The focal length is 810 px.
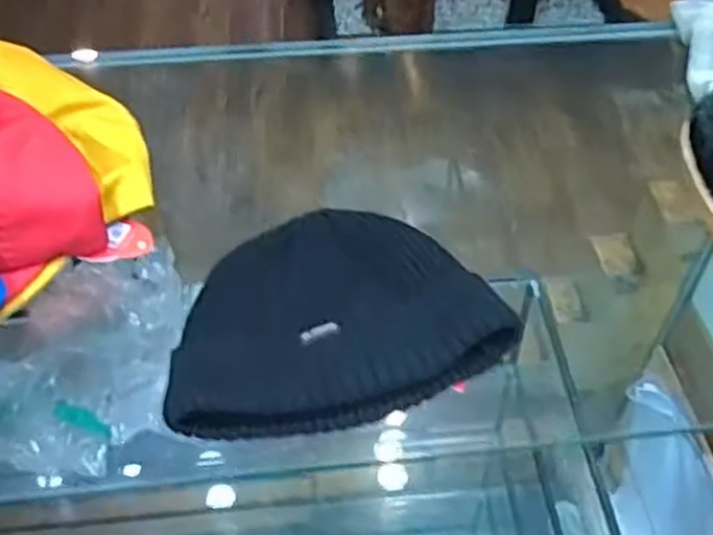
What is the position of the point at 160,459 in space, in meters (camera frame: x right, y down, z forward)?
(-0.372, 0.363, 1.539)

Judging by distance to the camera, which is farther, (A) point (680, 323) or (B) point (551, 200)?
(B) point (551, 200)

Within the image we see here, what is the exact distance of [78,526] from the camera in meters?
1.499

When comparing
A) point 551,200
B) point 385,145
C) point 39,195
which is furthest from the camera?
point 385,145

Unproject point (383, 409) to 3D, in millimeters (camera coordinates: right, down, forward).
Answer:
(15, 79, 454)

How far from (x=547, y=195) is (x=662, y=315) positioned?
1.277m

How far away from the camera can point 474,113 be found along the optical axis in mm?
2714

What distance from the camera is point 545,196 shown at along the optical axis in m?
2.327

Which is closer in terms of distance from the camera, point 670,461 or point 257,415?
point 257,415

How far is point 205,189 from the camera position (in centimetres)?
223.6

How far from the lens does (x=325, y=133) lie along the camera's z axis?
2.586 meters

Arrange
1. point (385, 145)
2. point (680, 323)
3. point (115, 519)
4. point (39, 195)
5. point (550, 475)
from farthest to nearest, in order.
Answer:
point (385, 145) → point (115, 519) → point (550, 475) → point (680, 323) → point (39, 195)

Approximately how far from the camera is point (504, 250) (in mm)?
2131

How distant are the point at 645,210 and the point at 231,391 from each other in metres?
0.785

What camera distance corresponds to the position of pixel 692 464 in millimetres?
1023

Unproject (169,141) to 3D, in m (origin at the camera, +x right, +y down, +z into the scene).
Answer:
(-0.557, -0.375, 2.413)

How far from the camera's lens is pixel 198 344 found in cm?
47.3

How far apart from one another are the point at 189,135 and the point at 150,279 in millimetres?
1833

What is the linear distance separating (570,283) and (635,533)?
35.9cm

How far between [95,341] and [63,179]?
24.9 cm

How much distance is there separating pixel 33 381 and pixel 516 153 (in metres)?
2.030

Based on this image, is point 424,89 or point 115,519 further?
point 424,89

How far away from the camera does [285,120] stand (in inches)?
102.30
